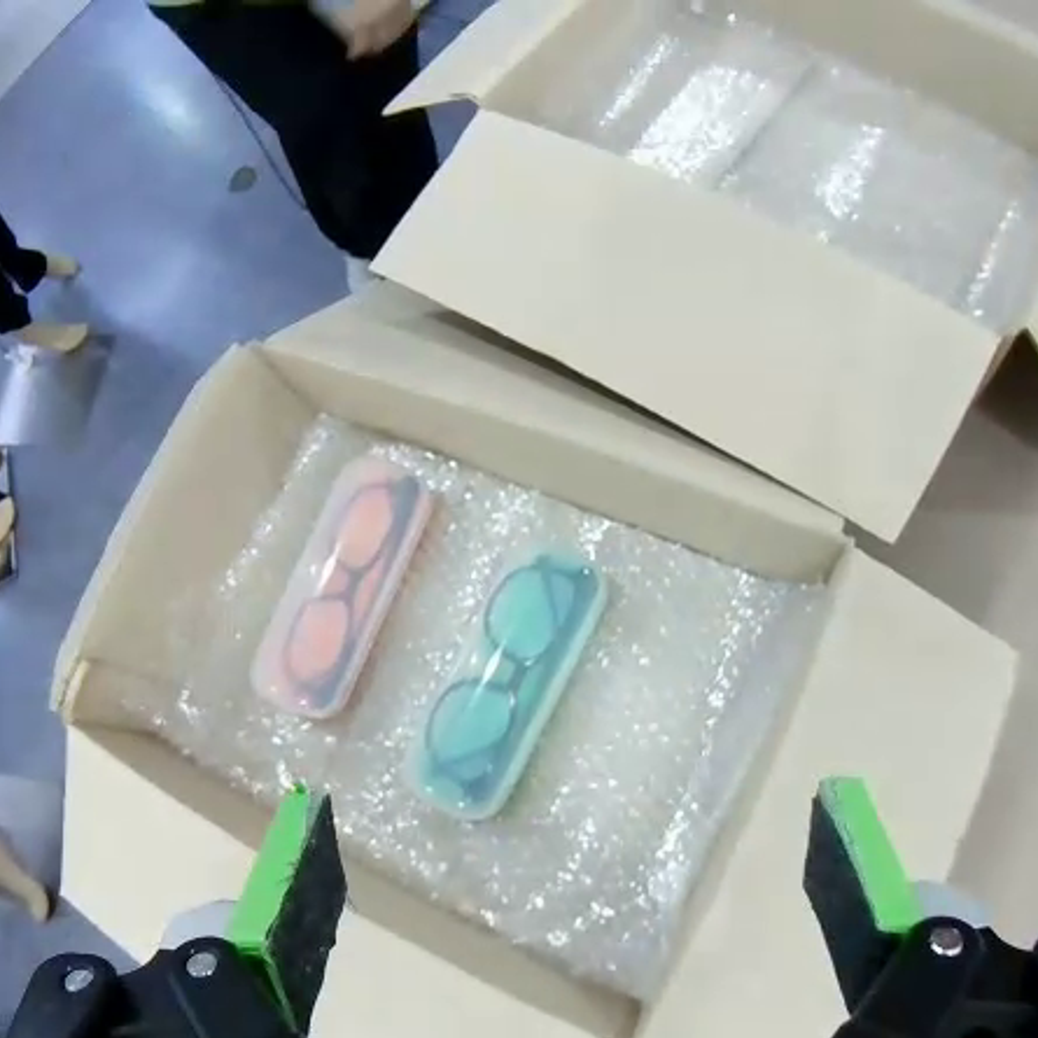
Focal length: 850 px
the pink case maximum length ... 17 cm
